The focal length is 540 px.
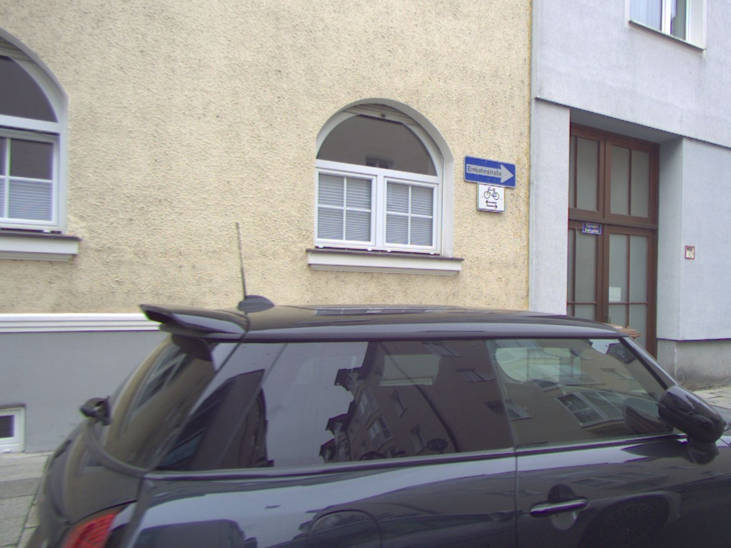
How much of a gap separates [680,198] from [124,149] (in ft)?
25.1

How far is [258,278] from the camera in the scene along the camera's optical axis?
5.33 meters

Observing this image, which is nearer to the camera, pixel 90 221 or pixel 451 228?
pixel 90 221

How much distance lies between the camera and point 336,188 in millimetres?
6064

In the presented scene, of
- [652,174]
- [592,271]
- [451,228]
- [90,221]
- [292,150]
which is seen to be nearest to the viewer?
[90,221]

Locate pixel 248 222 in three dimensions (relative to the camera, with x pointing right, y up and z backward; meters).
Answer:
(-1.11, 0.47, -5.32)

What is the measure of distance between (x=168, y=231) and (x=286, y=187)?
1171 millimetres

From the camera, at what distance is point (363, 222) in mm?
6161

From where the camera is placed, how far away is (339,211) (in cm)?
603

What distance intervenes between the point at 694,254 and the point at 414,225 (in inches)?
193

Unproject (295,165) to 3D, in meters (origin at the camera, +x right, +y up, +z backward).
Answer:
(-0.68, 1.04, -5.49)

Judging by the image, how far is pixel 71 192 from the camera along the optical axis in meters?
4.73

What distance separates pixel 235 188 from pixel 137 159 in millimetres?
846

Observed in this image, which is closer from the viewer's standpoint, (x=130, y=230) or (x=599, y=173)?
(x=130, y=230)

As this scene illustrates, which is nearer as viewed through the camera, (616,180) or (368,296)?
(368,296)

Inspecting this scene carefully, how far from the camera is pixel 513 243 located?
6.68 metres

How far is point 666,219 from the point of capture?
815cm

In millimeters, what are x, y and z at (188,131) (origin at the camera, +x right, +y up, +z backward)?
(-1591, 1236, -5092)

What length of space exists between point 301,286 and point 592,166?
191 inches

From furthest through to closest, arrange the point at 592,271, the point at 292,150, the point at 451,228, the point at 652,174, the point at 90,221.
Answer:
the point at 652,174
the point at 592,271
the point at 451,228
the point at 292,150
the point at 90,221

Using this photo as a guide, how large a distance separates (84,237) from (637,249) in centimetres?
771

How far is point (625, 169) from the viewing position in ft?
26.8

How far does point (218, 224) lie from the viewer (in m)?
5.21
